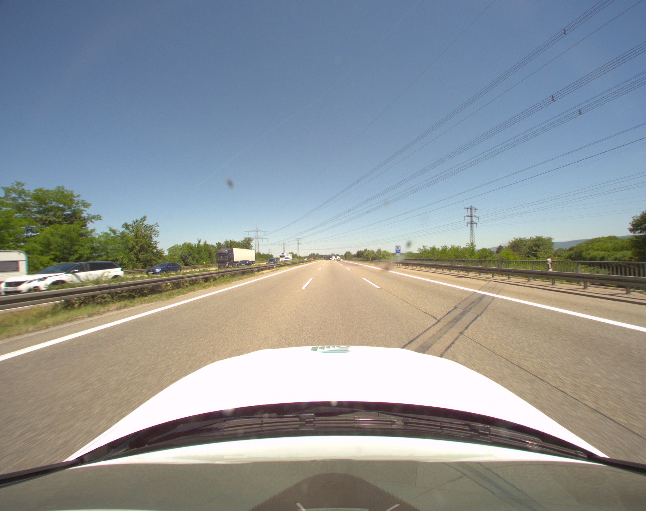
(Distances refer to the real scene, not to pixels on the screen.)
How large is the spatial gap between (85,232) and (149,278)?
30703 millimetres

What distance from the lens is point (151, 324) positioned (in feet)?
18.6

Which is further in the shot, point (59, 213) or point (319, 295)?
point (59, 213)

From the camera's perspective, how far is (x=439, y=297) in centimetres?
868

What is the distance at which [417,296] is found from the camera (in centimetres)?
906

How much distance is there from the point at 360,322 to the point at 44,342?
20.0 feet

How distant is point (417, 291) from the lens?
10.3 meters

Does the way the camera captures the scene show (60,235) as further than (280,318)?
Yes

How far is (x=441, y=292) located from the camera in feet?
32.6

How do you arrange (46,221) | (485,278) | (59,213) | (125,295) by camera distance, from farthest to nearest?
1. (59,213)
2. (46,221)
3. (485,278)
4. (125,295)

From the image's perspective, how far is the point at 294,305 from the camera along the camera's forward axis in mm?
7724

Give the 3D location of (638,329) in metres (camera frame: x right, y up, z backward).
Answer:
(6.07, -1.44, -4.72)

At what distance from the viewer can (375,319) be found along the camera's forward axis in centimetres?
573

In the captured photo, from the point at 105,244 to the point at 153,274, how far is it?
2796 cm

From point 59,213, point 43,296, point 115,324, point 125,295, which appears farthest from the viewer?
point 59,213

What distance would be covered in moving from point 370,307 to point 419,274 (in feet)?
44.3

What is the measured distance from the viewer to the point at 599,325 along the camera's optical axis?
4.99 metres

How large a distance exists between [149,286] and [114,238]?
35.8 metres

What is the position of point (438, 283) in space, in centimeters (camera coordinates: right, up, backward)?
(604, -157, -1321)

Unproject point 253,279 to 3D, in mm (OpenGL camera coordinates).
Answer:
(-5352, -1793, -17360)

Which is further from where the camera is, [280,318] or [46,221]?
[46,221]

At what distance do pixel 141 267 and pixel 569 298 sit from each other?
70.8 ft

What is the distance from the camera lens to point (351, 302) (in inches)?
317
